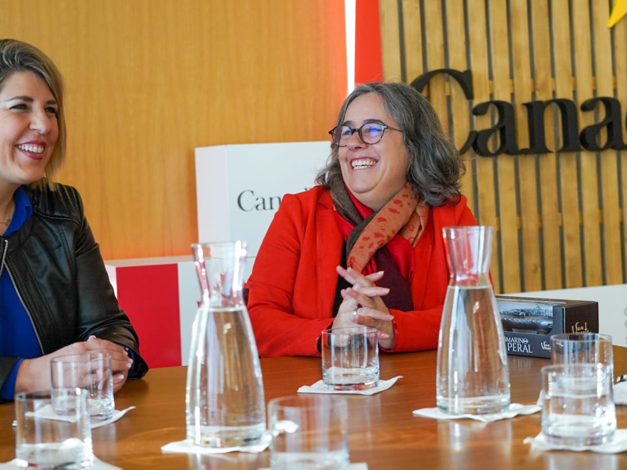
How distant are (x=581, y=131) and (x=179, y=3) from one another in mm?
2496

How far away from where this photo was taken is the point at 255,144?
490 centimetres

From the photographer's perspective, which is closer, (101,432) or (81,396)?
(81,396)

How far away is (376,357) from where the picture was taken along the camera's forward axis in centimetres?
184

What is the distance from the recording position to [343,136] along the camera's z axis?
3.04m

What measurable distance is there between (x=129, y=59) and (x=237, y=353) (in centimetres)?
391

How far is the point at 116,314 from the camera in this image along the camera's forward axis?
2.52m

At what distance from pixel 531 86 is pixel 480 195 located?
726mm

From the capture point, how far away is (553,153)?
18.9 feet

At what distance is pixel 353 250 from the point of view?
9.00 feet

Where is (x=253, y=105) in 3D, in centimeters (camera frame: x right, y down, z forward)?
(-33, -71, 529)

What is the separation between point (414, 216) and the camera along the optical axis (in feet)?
9.50

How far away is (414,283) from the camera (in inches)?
109

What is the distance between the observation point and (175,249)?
518 centimetres

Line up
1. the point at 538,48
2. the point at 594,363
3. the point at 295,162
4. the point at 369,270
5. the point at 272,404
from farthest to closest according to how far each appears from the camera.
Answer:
the point at 538,48 → the point at 295,162 → the point at 369,270 → the point at 594,363 → the point at 272,404

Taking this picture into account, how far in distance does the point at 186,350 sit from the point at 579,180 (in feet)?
8.87

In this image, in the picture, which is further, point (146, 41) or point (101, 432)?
point (146, 41)

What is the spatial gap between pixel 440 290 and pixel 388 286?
0.17 m

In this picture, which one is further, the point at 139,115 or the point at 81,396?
the point at 139,115

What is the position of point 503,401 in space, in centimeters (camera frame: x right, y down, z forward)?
(31, 27, 157)

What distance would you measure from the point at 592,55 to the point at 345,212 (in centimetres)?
345

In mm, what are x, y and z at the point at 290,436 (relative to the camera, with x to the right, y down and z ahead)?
(-28, 247, 1186)

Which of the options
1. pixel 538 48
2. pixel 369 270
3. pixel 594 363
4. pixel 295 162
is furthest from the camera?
pixel 538 48
